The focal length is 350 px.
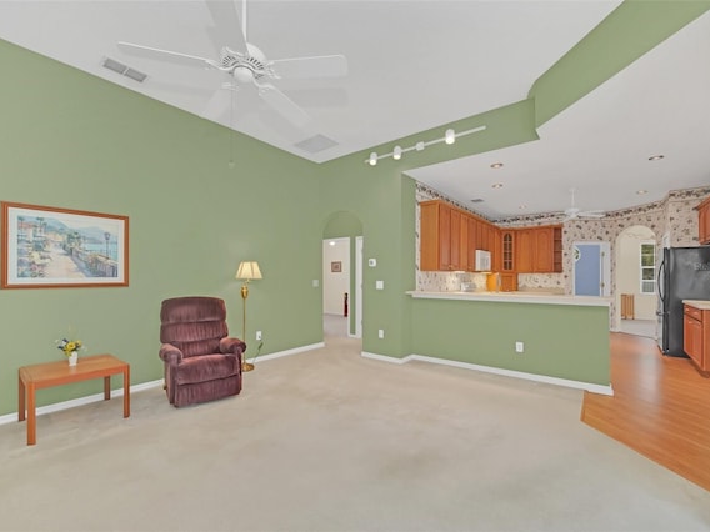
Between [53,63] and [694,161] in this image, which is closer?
[53,63]

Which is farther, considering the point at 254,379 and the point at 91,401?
the point at 254,379

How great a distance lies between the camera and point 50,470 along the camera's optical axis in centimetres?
215

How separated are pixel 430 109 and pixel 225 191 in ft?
9.15

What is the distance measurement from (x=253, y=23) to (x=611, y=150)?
3889mm

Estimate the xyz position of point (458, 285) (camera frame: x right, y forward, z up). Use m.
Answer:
(1.95, 6.69, -0.37)

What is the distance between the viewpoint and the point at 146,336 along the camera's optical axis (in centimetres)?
375

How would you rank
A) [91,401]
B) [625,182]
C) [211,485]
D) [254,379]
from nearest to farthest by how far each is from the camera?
[211,485], [91,401], [254,379], [625,182]

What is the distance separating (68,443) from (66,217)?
202 cm

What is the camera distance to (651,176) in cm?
503

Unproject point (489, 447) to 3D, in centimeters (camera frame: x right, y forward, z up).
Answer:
(98, 259, -133)

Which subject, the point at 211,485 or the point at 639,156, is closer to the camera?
the point at 211,485

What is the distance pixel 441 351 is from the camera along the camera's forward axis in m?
5.03

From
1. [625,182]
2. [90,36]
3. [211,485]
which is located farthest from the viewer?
[625,182]

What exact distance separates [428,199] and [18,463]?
540cm

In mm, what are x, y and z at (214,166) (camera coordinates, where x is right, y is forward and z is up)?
(-1848, 4447, 1302)

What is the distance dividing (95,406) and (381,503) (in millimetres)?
2912

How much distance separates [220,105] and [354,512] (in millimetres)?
2979

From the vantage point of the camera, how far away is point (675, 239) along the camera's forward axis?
19.3 ft

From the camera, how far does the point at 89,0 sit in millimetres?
2400

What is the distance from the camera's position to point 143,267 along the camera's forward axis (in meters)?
3.73

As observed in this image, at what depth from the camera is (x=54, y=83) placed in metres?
3.10

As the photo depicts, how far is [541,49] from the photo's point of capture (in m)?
2.98
